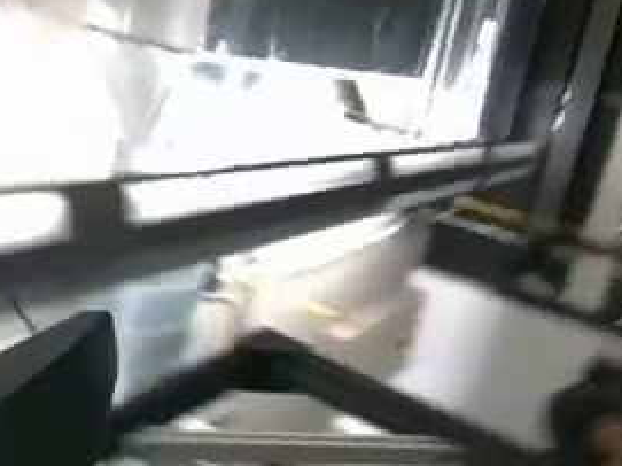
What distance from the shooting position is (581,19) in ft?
14.70

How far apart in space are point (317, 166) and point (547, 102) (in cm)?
308.0

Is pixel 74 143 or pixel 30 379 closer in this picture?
pixel 30 379

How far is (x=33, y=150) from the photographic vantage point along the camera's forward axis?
2171 mm

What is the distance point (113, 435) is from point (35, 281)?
25.01 inches

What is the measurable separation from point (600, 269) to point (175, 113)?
2746 millimetres

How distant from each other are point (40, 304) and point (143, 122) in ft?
2.76

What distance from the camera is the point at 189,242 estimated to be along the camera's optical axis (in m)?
1.51

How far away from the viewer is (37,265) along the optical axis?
1160 mm

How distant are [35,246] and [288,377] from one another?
0.58 m

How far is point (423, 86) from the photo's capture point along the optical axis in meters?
3.42

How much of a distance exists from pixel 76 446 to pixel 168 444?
53.9cm

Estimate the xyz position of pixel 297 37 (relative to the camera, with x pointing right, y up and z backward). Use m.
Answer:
(-0.039, 0.576, -2.196)

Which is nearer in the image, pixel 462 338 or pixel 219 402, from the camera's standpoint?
pixel 219 402

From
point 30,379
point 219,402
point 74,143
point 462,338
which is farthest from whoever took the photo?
point 462,338

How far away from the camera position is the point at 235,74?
80.39 inches

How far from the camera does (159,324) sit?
2098 mm

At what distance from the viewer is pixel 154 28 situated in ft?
6.19

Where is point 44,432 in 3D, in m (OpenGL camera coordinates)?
(-0.030, -0.022, -0.085)

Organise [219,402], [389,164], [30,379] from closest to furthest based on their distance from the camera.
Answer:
1. [30,379]
2. [219,402]
3. [389,164]

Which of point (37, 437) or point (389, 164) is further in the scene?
point (389, 164)

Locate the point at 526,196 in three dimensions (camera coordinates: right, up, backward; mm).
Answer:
(1413, 242, -4836)

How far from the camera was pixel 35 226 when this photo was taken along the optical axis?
3.792ft
